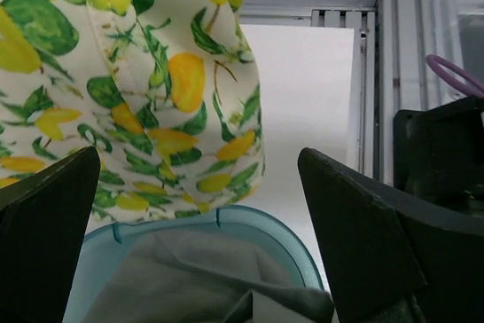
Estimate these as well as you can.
> Judging by the photo, is the cloth at (180, 276) more to the left or more to the right than the teal basket at (107, 245)?
right
> Suppose the gripper extends 0.061 m forward. Do the fingertips end up short of the point level with the teal basket at (107, 245)? Return a boolean.
false
